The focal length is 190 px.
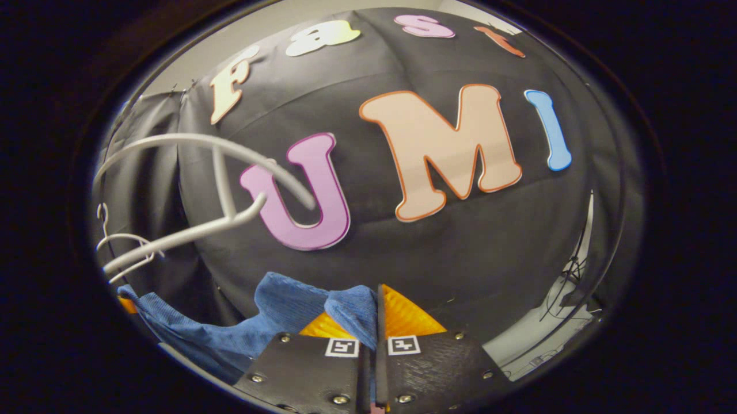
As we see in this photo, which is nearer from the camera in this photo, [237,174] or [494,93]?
[494,93]

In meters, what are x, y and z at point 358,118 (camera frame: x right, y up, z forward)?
(-0.025, 0.227, 0.346)

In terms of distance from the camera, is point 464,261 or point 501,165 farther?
point 464,261

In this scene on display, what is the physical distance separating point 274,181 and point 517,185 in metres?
0.612

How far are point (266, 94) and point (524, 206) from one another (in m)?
0.780

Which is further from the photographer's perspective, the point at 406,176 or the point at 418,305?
the point at 418,305

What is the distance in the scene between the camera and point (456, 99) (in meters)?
0.308

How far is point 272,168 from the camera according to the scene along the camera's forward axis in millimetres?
389

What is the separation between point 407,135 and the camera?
335 mm

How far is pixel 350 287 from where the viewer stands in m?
0.447

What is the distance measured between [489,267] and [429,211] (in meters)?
0.261

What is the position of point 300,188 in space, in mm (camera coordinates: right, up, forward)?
(-162, 61, 404)

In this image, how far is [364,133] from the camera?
0.353m

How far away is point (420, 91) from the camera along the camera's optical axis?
0.315 m

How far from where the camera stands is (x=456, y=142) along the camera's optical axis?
1.090ft

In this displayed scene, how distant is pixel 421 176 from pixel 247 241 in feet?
1.603

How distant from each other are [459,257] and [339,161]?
38.4cm

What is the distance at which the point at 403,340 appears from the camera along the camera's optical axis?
0.065 metres

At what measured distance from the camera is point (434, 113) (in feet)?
1.039

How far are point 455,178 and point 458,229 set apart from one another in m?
0.135

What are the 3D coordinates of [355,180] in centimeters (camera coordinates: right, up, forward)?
(-3.1, 7.6, 38.3)
